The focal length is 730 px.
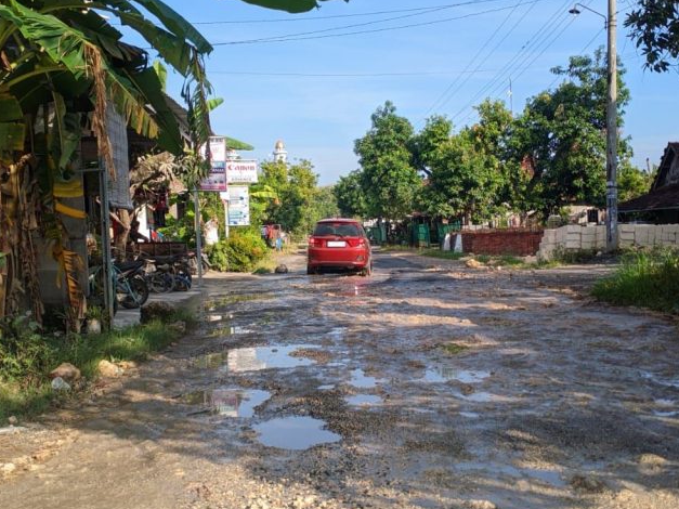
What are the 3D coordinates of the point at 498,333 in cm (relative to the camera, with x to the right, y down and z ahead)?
(210, 104, 971)

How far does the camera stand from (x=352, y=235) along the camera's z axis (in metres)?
20.4

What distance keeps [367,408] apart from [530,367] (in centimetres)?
229

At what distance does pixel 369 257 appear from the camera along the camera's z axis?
829 inches

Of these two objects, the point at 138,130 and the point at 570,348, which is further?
the point at 570,348

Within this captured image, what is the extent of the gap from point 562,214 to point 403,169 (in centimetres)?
1677

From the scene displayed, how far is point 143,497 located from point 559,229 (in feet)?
72.1

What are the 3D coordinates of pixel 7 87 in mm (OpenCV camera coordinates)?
(-3273, -1647, 6991)

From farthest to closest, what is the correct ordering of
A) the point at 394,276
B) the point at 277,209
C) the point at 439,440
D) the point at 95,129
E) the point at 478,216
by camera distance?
the point at 277,209 → the point at 478,216 → the point at 394,276 → the point at 95,129 → the point at 439,440

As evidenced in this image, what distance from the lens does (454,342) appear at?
900 cm

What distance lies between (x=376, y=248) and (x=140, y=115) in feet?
173

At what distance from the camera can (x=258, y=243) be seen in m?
28.2

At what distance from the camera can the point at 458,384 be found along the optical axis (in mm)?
6696

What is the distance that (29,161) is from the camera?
790 cm

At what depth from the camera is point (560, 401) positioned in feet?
19.8

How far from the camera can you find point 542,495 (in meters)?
4.00

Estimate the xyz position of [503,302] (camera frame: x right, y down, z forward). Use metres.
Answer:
(2.95, 0.87, 13.31)

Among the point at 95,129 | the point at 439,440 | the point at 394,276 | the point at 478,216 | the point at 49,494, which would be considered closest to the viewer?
the point at 49,494

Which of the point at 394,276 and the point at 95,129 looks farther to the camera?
the point at 394,276

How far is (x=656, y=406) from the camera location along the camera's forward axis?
5818 millimetres

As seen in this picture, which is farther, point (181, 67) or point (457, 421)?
point (181, 67)

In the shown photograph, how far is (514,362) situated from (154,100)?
4.85 m

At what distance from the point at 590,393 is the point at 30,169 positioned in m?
6.30
